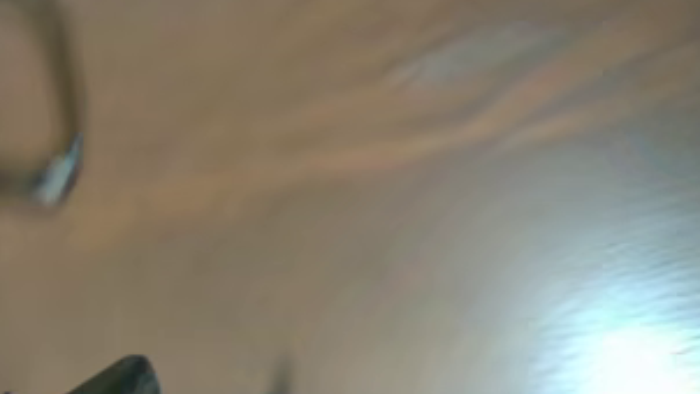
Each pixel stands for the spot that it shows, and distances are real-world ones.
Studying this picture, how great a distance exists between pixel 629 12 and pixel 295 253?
225mm

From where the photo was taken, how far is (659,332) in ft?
1.07

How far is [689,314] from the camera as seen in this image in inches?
12.39

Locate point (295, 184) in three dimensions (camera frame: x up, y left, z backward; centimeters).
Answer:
(0.7, 2.8, -41.8)

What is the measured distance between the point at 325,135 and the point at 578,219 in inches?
5.47

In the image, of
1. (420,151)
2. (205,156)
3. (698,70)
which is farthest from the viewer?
(205,156)

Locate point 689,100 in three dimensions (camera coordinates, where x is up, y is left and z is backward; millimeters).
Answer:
(39, -139, -291)

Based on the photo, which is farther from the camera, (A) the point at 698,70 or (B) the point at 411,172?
(B) the point at 411,172

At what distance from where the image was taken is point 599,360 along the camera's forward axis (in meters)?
0.34

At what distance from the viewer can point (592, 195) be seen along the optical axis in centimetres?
32.5

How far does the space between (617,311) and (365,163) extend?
0.14m

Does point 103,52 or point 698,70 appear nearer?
point 698,70

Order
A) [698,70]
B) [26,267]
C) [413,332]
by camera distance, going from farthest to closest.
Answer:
[26,267], [413,332], [698,70]

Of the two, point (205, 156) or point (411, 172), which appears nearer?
point (411, 172)

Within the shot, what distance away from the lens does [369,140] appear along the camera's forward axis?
0.38m

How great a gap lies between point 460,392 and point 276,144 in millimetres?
163

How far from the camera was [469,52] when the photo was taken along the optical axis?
13.34 inches

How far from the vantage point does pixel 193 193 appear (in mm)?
463

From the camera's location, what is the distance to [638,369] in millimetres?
335

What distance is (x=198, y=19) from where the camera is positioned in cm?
42.4

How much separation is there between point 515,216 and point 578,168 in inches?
1.57

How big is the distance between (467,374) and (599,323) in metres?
0.08

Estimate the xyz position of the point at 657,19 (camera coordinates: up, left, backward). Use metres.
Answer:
(0.072, -0.125, -0.289)
